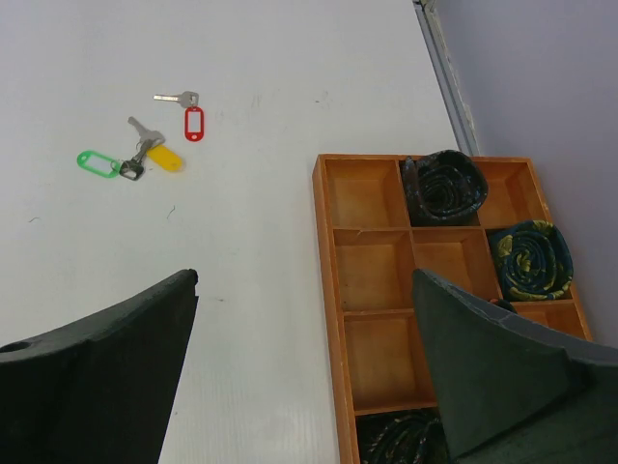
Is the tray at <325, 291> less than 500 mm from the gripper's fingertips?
Yes

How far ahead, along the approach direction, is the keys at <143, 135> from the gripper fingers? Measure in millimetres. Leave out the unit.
277

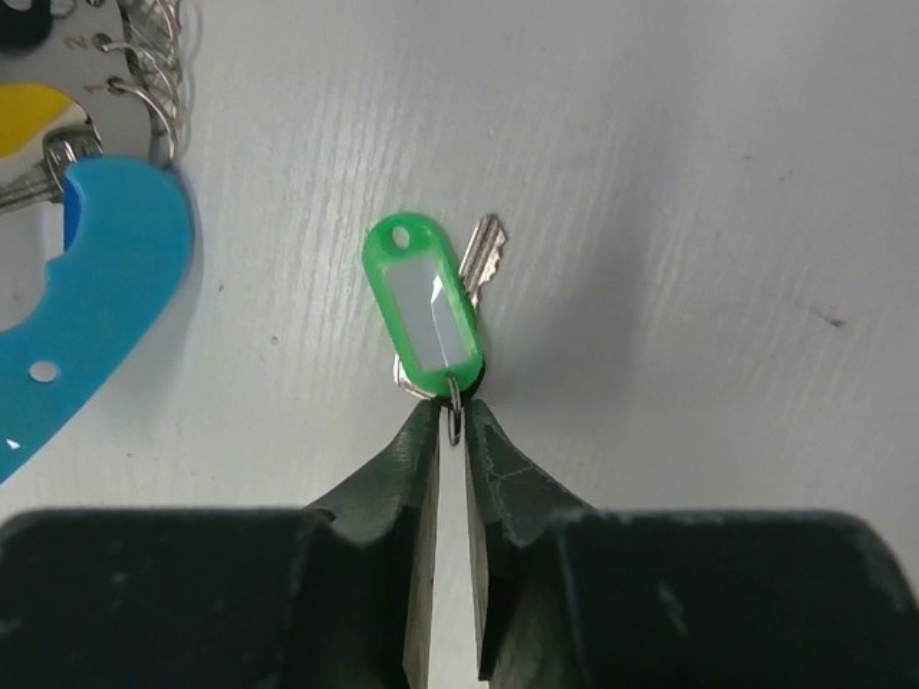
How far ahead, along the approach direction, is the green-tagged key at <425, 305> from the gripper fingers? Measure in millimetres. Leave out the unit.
19

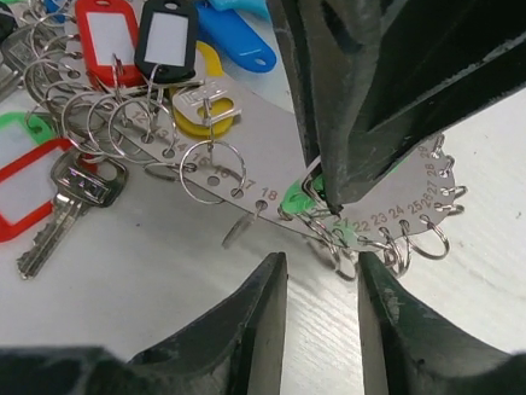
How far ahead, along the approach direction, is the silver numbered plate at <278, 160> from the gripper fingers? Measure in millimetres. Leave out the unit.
43

